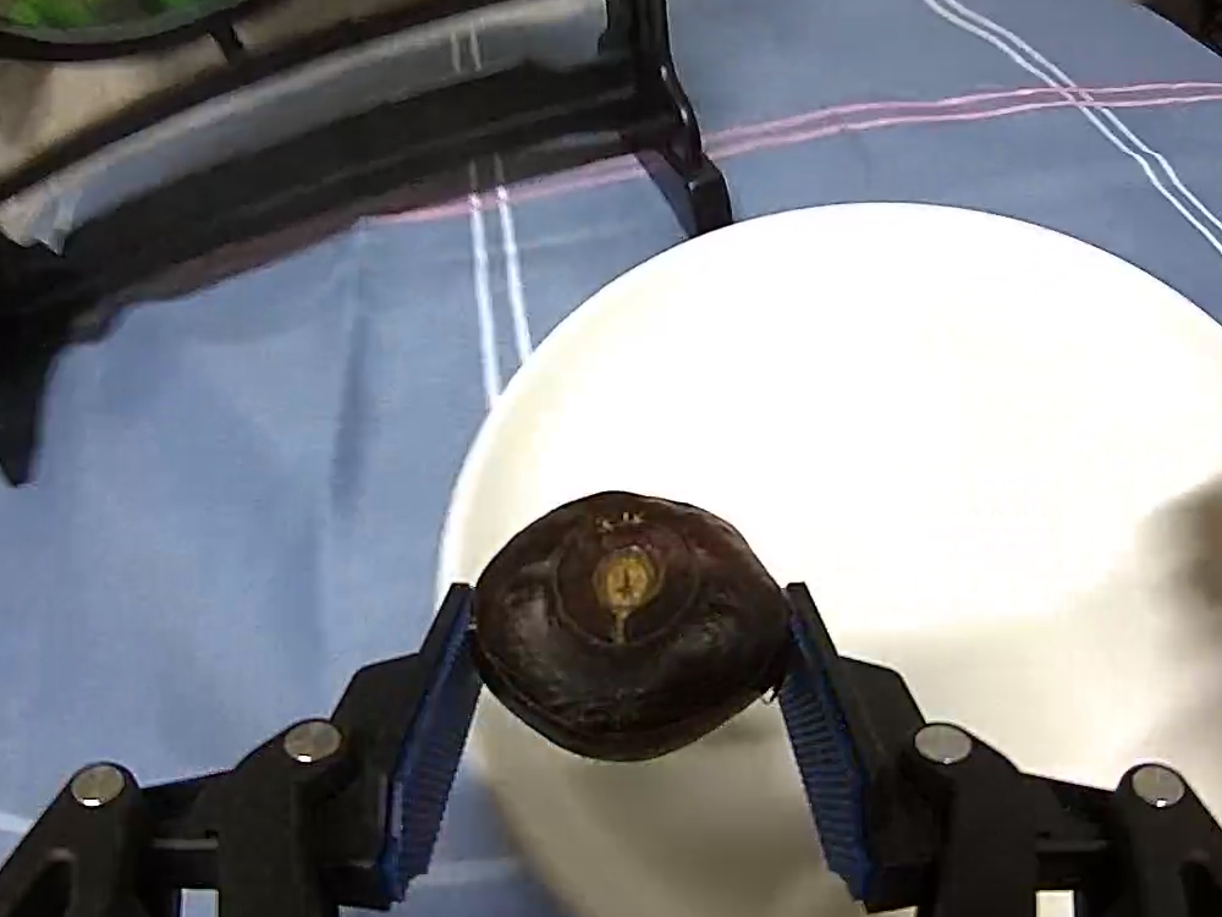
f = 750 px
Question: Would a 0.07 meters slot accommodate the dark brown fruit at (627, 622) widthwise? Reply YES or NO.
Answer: YES.

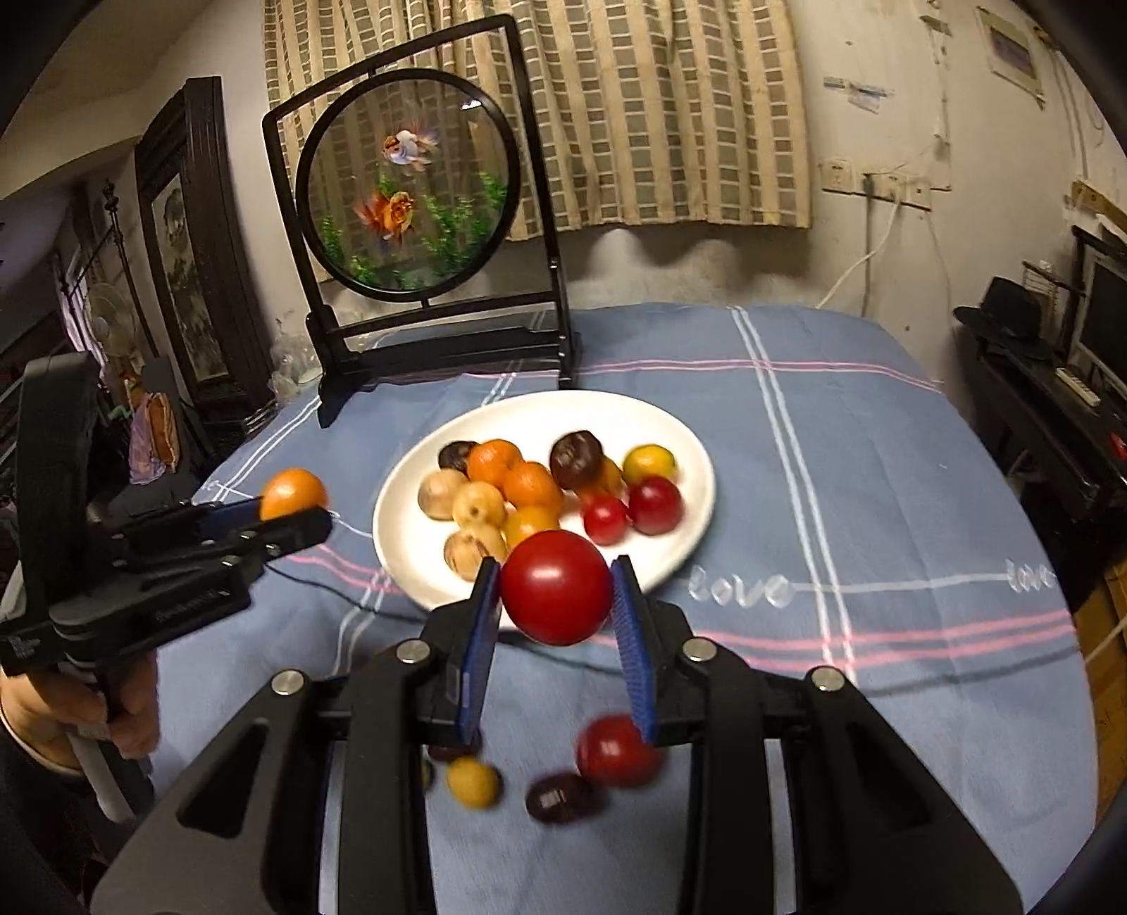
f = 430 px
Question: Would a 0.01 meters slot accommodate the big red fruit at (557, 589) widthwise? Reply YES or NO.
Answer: NO.

